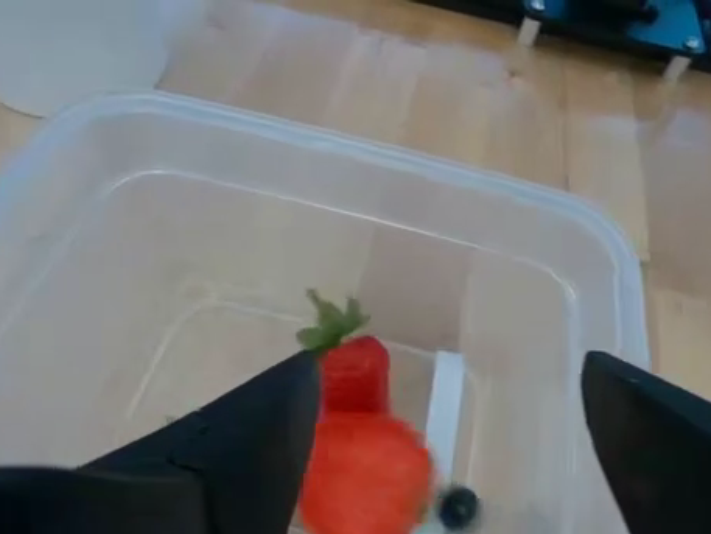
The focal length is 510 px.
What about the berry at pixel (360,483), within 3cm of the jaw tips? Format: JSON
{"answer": false}
